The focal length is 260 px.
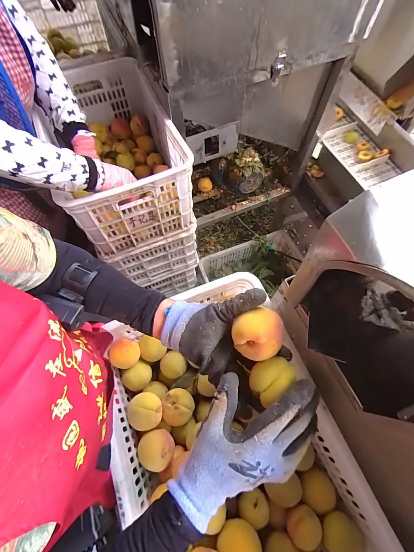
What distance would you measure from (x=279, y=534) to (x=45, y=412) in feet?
1.597

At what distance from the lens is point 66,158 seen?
51.5 cm

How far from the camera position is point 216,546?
41.1 centimetres

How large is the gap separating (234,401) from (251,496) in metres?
0.311

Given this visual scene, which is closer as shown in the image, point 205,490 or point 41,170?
point 205,490

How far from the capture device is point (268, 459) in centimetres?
26.8

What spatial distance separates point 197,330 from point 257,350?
79mm

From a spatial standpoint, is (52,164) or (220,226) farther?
(220,226)

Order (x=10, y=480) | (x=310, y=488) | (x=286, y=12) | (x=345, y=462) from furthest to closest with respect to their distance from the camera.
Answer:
(x=286, y=12) → (x=310, y=488) → (x=345, y=462) → (x=10, y=480)

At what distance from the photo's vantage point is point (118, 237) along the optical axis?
2.554 feet

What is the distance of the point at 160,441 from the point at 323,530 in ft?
1.056

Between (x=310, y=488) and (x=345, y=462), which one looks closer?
(x=345, y=462)

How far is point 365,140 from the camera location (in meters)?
1.344

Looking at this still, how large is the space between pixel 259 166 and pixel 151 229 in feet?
2.104

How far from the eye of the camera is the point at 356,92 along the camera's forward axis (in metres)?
1.357

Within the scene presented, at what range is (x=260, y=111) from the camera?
868 mm

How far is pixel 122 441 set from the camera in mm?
433

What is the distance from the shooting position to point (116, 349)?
0.517m

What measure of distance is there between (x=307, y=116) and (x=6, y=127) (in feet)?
3.142

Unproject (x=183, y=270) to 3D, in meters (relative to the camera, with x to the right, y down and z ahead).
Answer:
(-0.105, -0.024, 1.132)

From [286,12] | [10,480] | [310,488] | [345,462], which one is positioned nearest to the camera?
[10,480]

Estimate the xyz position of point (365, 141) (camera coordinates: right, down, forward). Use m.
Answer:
(0.830, -0.704, 1.343)

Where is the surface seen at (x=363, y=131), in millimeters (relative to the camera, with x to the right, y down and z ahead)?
(836, -770, 1367)
